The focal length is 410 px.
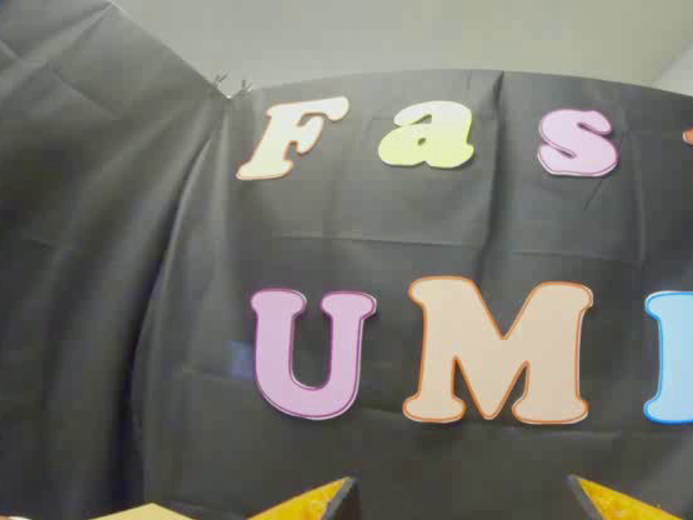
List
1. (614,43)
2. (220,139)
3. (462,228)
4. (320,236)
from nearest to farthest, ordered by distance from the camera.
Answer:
1. (462,228)
2. (320,236)
3. (220,139)
4. (614,43)

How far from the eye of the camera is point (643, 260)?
67.8 cm

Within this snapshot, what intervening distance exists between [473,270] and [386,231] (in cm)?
22.1

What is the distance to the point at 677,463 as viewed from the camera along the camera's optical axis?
0.491 meters

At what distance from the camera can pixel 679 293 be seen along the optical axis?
0.619 meters

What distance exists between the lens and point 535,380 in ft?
2.184

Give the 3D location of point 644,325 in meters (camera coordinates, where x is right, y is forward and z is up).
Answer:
(0.570, 0.629, -0.131)

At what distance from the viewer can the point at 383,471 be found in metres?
0.707

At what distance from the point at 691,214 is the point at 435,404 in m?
0.747

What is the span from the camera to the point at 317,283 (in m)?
0.912

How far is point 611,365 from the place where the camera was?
0.628m

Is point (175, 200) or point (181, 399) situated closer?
point (181, 399)

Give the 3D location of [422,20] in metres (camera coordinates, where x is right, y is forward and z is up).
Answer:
(0.260, 1.816, 1.480)

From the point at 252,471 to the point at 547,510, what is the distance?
0.640 m

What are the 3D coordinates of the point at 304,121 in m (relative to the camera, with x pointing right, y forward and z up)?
(-0.152, 1.174, 0.473)

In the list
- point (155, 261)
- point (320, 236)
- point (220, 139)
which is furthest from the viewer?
point (220, 139)

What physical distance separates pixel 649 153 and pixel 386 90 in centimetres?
74.1

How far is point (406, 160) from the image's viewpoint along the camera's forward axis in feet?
3.181

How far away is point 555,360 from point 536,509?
34.6cm

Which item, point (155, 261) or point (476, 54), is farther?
point (476, 54)

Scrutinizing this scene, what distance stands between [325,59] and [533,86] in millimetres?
1564

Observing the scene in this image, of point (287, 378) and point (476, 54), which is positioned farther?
point (476, 54)

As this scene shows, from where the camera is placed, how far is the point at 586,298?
0.689m
